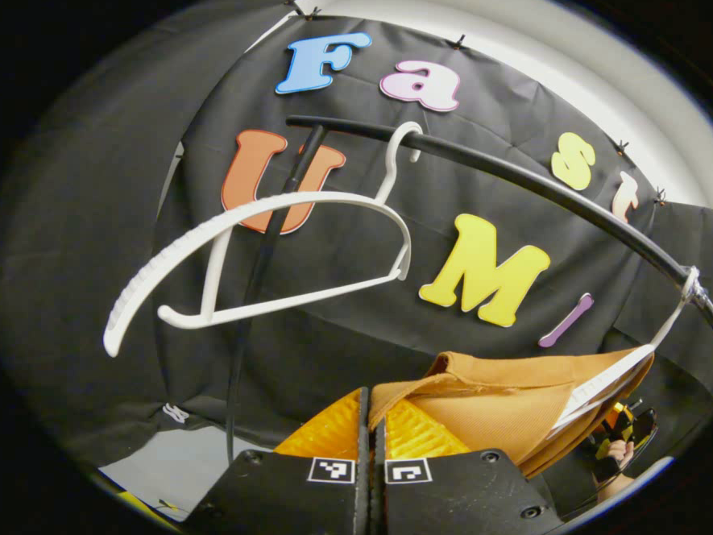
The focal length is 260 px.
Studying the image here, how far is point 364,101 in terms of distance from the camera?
552mm

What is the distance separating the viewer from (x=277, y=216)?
258 mm

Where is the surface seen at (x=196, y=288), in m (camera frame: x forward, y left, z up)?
(0.707, 0.514, -0.068)

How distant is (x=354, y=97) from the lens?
55.1 cm

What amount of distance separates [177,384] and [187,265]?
21.67 inches

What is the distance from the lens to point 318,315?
0.653 m

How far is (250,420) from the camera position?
849mm

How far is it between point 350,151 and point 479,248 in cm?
42.3

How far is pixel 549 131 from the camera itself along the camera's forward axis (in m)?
0.495

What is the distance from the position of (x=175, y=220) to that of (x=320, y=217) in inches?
18.57

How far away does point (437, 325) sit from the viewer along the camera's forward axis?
0.655 m

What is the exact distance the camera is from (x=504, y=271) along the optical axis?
0.600 m

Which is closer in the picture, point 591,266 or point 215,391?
point 591,266

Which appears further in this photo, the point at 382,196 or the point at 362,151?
the point at 362,151

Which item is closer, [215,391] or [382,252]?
[382,252]

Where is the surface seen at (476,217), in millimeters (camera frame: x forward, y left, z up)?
(572, -291, 143)

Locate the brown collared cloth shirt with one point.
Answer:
(497, 394)

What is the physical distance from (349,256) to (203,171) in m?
0.508
